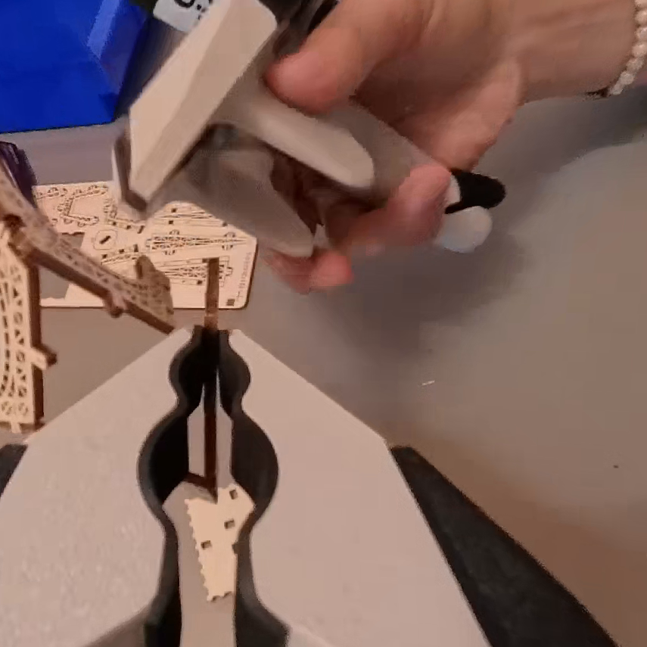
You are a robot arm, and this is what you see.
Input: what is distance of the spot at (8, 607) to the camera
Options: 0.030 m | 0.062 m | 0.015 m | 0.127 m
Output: 0.062 m
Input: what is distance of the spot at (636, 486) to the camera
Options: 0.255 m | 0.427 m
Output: 0.255 m
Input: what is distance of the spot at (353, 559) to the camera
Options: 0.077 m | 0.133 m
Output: 0.077 m
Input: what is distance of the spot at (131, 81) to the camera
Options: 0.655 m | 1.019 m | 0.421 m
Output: 0.421 m
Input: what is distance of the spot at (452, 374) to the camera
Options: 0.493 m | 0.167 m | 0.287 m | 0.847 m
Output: 0.287 m
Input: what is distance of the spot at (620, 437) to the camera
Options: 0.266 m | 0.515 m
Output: 0.266 m
